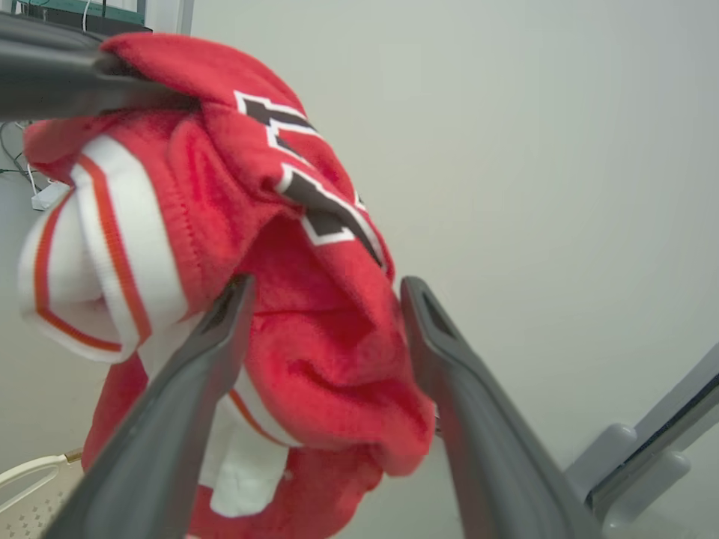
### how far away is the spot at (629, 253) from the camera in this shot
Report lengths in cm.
51.4 centimetres

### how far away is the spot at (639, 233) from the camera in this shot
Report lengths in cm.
50.2 centimetres

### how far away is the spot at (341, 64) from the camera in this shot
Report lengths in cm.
57.1 centimetres

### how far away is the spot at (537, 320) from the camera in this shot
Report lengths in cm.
59.2 centimetres

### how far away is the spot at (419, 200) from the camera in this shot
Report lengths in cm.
59.7 centimetres

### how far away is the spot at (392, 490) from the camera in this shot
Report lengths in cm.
63.0 centimetres

